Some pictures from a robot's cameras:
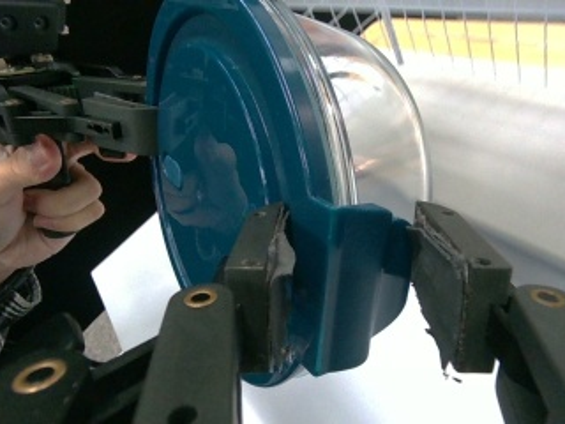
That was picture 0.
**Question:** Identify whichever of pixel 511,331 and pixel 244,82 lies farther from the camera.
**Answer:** Pixel 244,82.

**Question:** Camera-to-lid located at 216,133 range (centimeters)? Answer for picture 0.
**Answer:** 14.7cm.

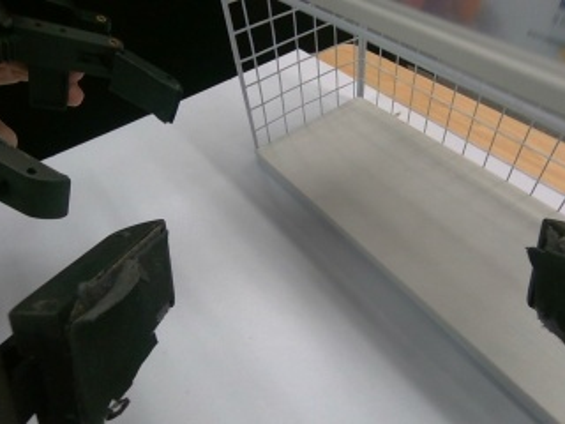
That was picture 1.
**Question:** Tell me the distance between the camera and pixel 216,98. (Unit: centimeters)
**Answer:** 53.0cm.

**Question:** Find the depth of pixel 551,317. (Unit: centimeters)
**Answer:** 7.9cm.

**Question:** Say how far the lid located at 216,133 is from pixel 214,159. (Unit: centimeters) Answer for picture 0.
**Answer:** 1.4cm.

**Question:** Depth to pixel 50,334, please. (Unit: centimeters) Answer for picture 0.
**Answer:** 46.4cm.

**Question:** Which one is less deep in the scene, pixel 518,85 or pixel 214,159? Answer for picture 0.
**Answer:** Pixel 214,159.

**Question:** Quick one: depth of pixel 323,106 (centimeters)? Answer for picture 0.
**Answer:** 9.7cm.

